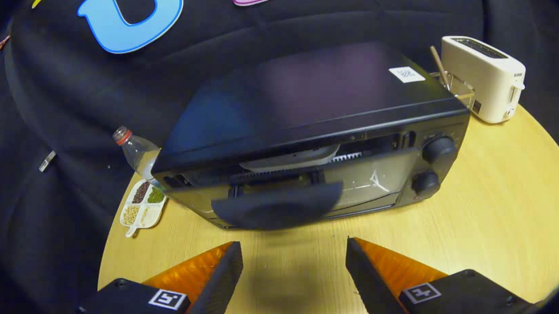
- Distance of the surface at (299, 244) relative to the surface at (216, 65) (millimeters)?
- 535 millimeters
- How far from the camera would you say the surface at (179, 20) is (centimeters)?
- 42.0 centimeters
